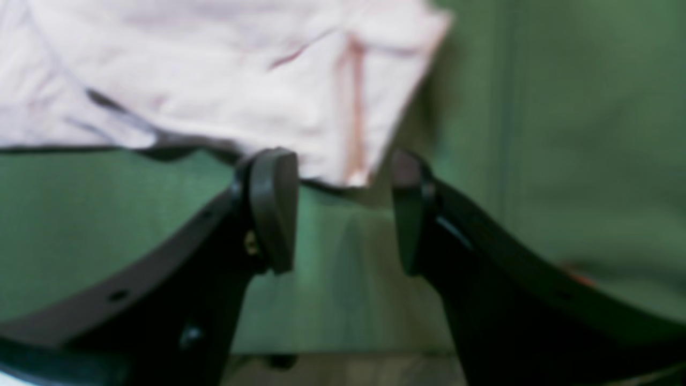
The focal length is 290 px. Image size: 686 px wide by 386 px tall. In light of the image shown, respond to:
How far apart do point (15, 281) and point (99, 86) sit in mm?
120

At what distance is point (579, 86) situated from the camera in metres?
0.16

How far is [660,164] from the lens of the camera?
0.16m

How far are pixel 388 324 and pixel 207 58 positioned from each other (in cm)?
17.5

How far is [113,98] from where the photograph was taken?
15.3cm

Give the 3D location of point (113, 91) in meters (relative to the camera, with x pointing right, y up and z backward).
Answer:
(-0.120, 0.053, -0.152)

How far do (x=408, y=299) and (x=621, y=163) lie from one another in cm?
13.8

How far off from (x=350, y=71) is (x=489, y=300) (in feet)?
0.43

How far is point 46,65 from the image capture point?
15.3 centimetres

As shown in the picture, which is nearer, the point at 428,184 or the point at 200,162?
the point at 428,184

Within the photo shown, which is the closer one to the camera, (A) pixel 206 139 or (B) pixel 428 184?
(B) pixel 428 184

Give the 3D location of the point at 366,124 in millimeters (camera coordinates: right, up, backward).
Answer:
(12, 37, -157)

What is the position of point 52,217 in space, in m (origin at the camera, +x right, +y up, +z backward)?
(-0.160, -0.013, -0.159)

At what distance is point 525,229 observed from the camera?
16.0 cm

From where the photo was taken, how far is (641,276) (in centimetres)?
15.8

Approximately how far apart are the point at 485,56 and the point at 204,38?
0.492 ft

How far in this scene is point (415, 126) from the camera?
15.8cm

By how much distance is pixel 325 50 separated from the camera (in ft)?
0.51

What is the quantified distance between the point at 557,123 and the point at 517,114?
0.02 metres

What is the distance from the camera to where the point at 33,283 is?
0.16m
